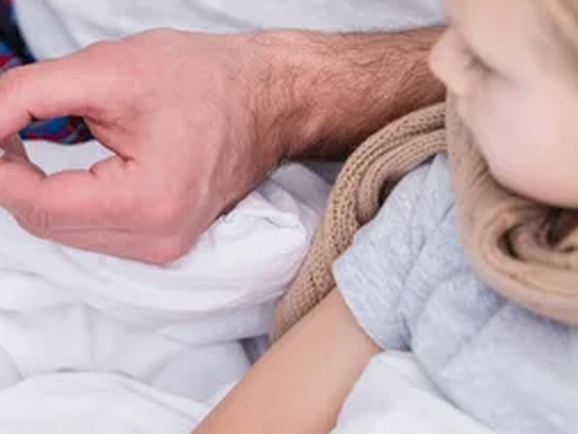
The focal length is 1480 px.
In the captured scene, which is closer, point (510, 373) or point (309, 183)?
point (510, 373)

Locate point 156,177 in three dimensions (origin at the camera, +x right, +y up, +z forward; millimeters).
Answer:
(-88, 27, 980)

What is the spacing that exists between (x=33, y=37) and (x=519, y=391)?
621mm

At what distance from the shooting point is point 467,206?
868 mm

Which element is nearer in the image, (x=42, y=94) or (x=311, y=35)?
(x=42, y=94)

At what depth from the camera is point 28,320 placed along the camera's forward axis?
43.3 inches

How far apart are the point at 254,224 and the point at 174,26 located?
248 millimetres

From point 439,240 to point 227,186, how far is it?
0.18m

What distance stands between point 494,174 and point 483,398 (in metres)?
0.13

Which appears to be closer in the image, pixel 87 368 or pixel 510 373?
pixel 510 373

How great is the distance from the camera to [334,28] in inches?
47.8

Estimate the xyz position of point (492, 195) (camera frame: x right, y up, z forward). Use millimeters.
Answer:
(117, 13, 859)

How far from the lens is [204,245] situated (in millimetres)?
1051

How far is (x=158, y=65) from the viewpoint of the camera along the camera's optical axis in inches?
39.6

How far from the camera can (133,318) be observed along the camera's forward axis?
1081 millimetres

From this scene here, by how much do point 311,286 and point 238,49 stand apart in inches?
7.3

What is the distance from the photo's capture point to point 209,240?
3.45ft

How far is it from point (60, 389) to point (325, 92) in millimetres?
300

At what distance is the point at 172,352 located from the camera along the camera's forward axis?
1.11m

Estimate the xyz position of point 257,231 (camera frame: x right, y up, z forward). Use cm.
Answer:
(-2, -1, 105)

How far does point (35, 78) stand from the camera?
0.95 meters
